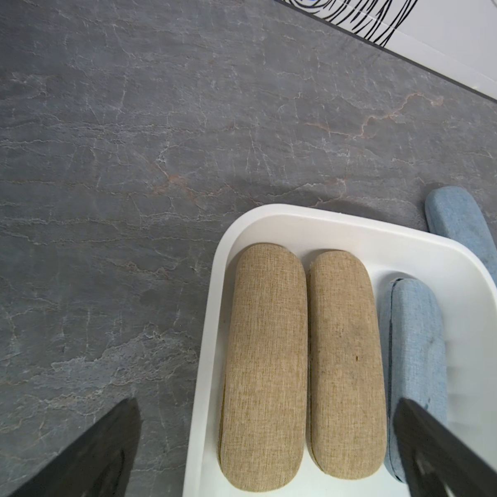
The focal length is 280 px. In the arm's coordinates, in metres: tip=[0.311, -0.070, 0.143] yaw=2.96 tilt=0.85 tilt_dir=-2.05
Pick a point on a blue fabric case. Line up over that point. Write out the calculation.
Blue fabric case: pixel (410, 316)
Going straight down, the gripper lands at: (217, 379)
Error right in the picture ≈ 0.167 m
Error up in the picture ≈ 0.045 m
Picture right, in the arm's axes = (cos(yaw), sin(yaw)) = (cos(2.96), sin(2.96)) = (-0.984, 0.181)
Picture up, in the arm's axes = (-sin(yaw), cos(yaw)) = (-0.181, -0.984)
Move = error right * picture right + error up * picture up = 0.167 * (-0.984, 0.181) + 0.045 * (-0.181, -0.984) = (-0.172, -0.014) m
New position = tip + move = (0.311, -0.070) + (-0.172, -0.014) = (0.139, -0.084) m
Distance to move = sqrt((-0.172)^2 + (-0.014)^2) = 0.173 m
Lined up already (within 0.02 m)? 0.173 >= 0.02, so no
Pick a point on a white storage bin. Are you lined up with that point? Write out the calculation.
White storage bin: pixel (488, 418)
Going straight down, the gripper lands at: (217, 379)
Error right in the picture ≈ 0.221 m
Error up in the picture ≈ -0.032 m
Picture right, in the arm's axes = (cos(yaw), sin(yaw)) = (cos(2.96), sin(2.96)) = (-0.984, 0.181)
Picture up, in the arm's axes = (-sin(yaw), cos(yaw)) = (-0.181, -0.984)
Move = error right * picture right + error up * picture up = 0.221 * (-0.984, 0.181) + (-0.032) * (-0.181, -0.984) = (-0.212, 0.071) m
New position = tip + move = (0.311, -0.070) + (-0.212, 0.071) = (0.099, 0.001) m
Distance to move = sqrt((-0.212)^2 + 0.071^2) = 0.224 m
Lined up (within 0.02 m)? 0.224 >= 0.02, so no
